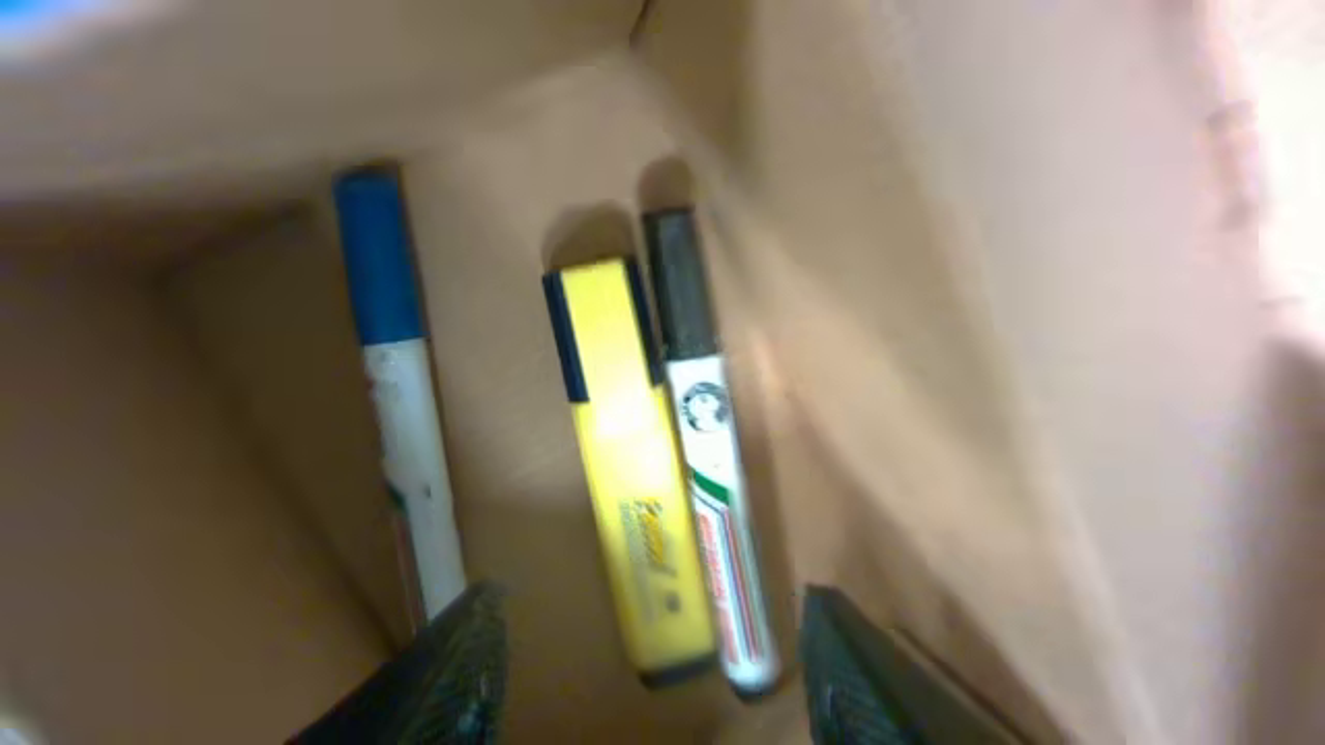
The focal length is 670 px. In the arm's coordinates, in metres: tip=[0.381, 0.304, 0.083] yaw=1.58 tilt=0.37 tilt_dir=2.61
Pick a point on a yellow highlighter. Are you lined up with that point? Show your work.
Yellow highlighter: at (620, 477)
Going straight down, the gripper lands at: (595, 468)
Offset right in the picture ~ 0.007 m
Offset up in the picture ~ -0.002 m
Picture right, in the arm's axes = (cos(yaw), sin(yaw)) = (cos(1.58), sin(1.58)) = (-0.009, 1.000)
Picture up, in the arm's axes = (-sin(yaw), cos(yaw)) = (-1.000, -0.009)
Move = offset right * picture right + offset up * picture up = 0.007 * (-0.009, 1.000) + (-0.002) * (-1.000, -0.009) = (0.002, 0.007) m
Target = tip + move = (0.381, 0.304) + (0.002, 0.007) = (0.383, 0.311) m
Distance to move = sqrt(0.002**2 + 0.007**2) = 0.007 m
Lined up (within 0.02 m)? 0.007 < 0.02, so yes
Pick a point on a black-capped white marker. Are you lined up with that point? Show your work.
Black-capped white marker: at (707, 497)
Going straight down, the gripper lands at: (595, 468)
Offset right in the picture ~ 0.030 m
Offset up in the picture ~ -0.009 m
Picture right, in the arm's axes = (cos(yaw), sin(yaw)) = (cos(1.58), sin(1.58)) = (-0.009, 1.000)
Picture up, in the arm's axes = (-sin(yaw), cos(yaw)) = (-1.000, -0.009)
Move = offset right * picture right + offset up * picture up = 0.030 * (-0.009, 1.000) + (-0.009) * (-1.000, -0.009) = (0.009, 0.030) m
Target = tip + move = (0.381, 0.304) + (0.009, 0.030) = (0.390, 0.334) m
Distance to move = sqrt(0.009**2 + 0.030**2) = 0.031 m
Lined up (within 0.02 m)? 0.031 >= 0.02, so no
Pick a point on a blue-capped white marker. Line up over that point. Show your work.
Blue-capped white marker: at (398, 394)
Going straight down, the gripper lands at: (595, 468)
Offset right in the picture ~ -0.048 m
Offset up in the picture ~ 0.020 m
Picture right, in the arm's axes = (cos(yaw), sin(yaw)) = (cos(1.58), sin(1.58)) = (-0.009, 1.000)
Picture up, in the arm's axes = (-sin(yaw), cos(yaw)) = (-1.000, -0.009)
Move = offset right * picture right + offset up * picture up = -0.048 * (-0.009, 1.000) + 0.020 * (-1.000, -0.009) = (-0.020, -0.048) m
Target = tip + move = (0.381, 0.304) + (-0.020, -0.048) = (0.361, 0.256) m
Distance to move = sqrt((-0.020)**2 + (-0.048)**2) = 0.052 m
Already lined up (within 0.02 m)? 0.052 >= 0.02, so no
